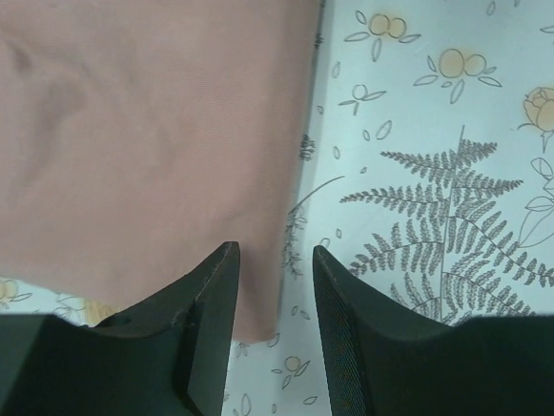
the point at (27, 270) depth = 18.6cm
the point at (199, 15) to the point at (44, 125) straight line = 9.1cm
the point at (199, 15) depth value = 16.9cm
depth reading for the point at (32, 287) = 19.8cm
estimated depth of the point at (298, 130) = 16.7cm
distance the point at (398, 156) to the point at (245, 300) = 9.7cm
